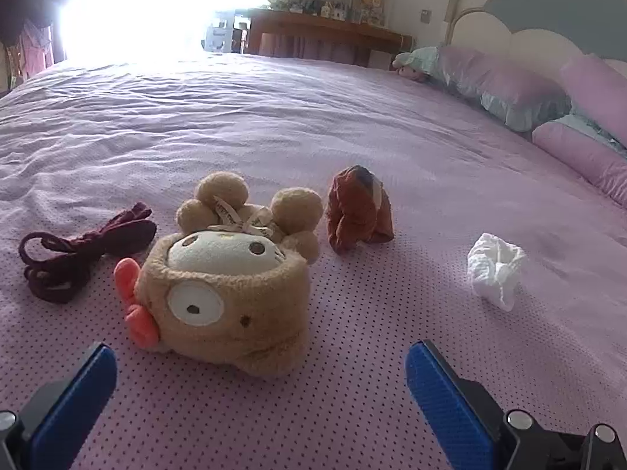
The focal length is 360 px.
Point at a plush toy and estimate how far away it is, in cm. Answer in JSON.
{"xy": [222, 290], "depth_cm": 15.1}
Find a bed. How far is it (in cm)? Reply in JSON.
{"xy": [318, 135], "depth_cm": 49.8}
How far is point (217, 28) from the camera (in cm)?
182.7
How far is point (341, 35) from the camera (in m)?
1.860
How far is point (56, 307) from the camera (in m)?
0.188
